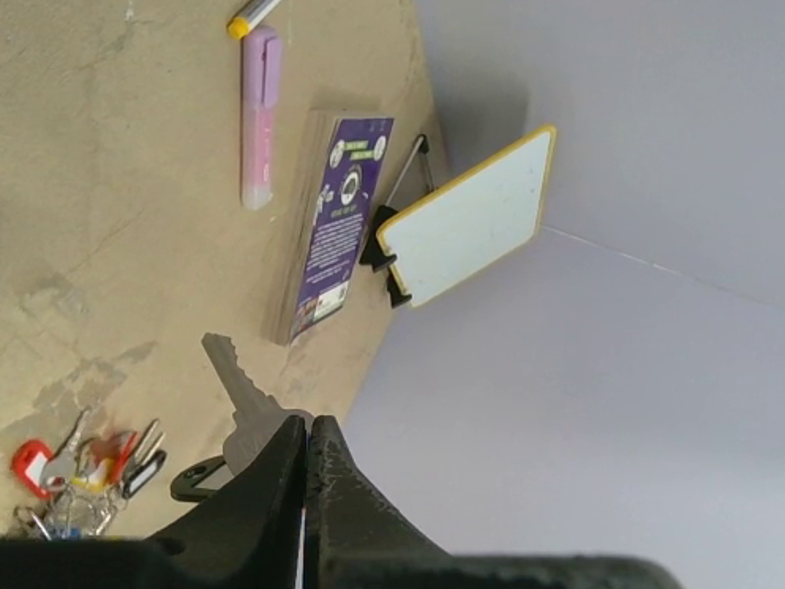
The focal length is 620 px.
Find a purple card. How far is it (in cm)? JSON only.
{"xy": [359, 142], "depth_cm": 51.3}
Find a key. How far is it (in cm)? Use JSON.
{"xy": [261, 414], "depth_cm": 15.5}
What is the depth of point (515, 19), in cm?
52.8
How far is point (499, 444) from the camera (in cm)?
88.5
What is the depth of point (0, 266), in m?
0.276
